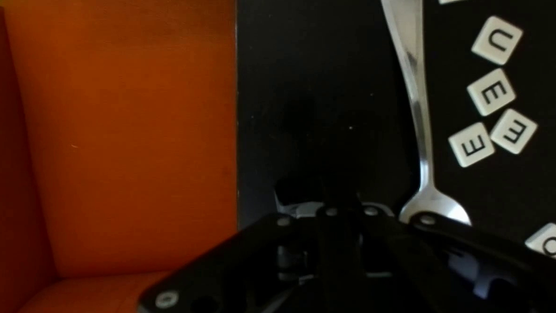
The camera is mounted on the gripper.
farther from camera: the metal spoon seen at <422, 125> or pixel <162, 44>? pixel <162, 44>
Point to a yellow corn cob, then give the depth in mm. can't see any yellow corn cob
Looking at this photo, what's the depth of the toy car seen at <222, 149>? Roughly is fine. not in view
